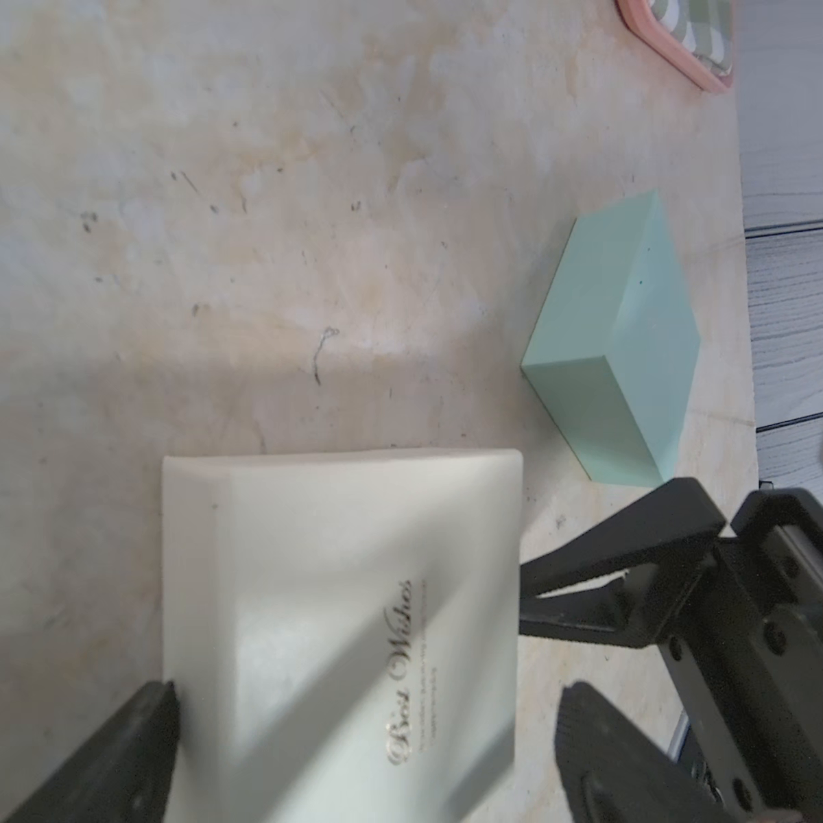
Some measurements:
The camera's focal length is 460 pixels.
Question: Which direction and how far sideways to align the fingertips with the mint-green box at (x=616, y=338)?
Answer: Right 101 millimetres.

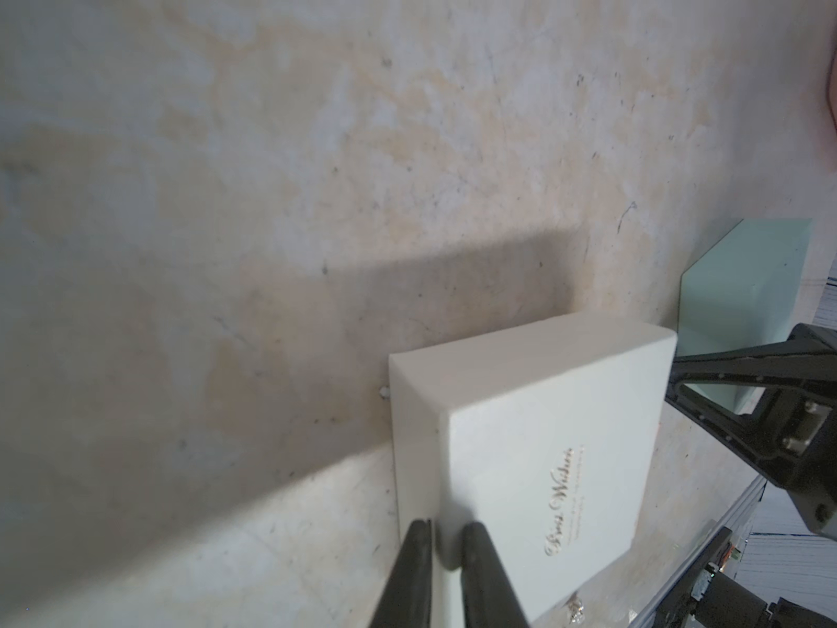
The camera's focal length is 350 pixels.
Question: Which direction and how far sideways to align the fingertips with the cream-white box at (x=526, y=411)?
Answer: Right 23 millimetres.

